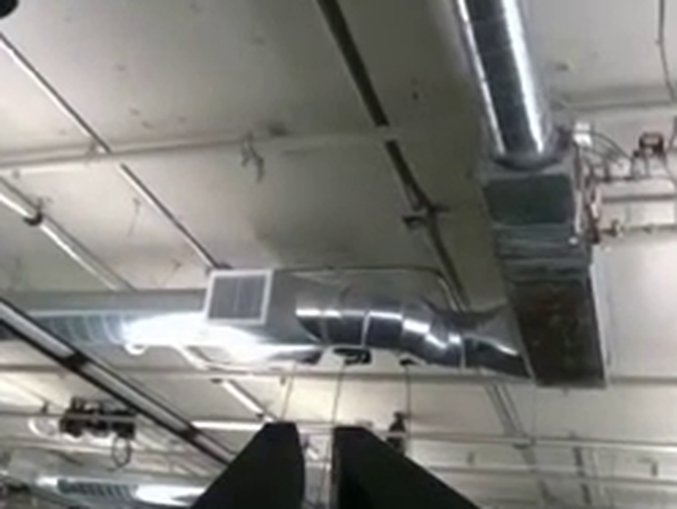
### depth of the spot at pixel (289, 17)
238.4 centimetres.

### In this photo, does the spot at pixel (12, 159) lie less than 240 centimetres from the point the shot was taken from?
No.

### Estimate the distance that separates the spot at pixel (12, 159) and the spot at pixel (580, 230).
192.1 centimetres.

